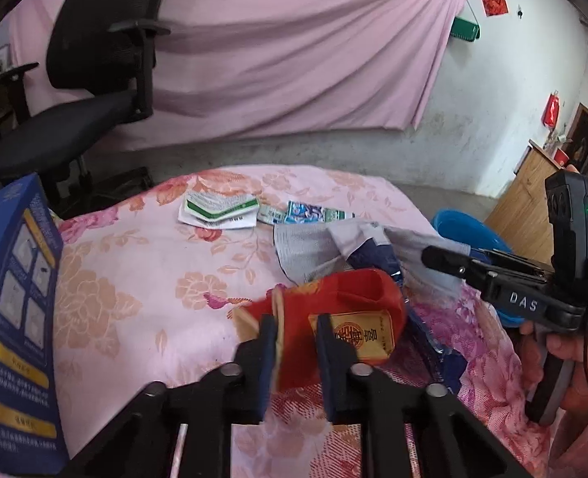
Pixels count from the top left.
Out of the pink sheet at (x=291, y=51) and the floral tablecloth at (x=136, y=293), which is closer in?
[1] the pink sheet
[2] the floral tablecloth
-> 2
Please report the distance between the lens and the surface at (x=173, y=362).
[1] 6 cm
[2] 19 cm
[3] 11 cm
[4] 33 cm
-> 3
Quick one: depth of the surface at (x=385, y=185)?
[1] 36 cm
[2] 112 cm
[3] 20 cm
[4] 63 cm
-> 1
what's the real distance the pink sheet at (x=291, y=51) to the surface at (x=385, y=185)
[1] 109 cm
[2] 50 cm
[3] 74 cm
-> 3
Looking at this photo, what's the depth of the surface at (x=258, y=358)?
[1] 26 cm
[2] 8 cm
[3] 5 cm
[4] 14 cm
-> 2
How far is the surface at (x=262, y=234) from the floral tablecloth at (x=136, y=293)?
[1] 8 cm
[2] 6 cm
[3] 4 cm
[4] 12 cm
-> 4
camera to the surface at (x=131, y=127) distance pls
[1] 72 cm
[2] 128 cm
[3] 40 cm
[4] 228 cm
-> 1
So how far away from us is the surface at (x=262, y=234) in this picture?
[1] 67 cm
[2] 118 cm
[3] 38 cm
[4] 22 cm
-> 4
